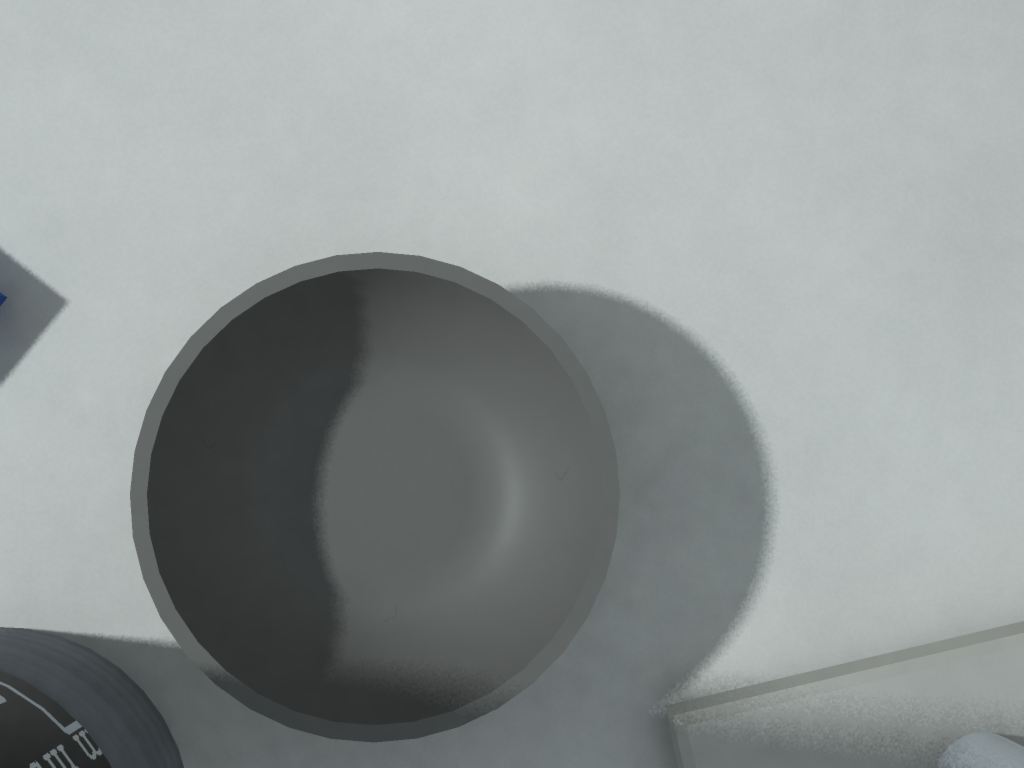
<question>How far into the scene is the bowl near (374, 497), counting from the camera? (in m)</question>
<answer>0.263 m.</answer>
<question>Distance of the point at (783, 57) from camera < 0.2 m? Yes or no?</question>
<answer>No.</answer>
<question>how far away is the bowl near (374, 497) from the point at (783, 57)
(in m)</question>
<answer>0.123 m.</answer>
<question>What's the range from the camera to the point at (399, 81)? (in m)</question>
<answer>0.273 m.</answer>
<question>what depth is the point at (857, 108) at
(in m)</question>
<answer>0.275 m.</answer>
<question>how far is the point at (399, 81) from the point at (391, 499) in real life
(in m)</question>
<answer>0.085 m.</answer>
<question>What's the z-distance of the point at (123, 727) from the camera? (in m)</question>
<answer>0.240 m.</answer>
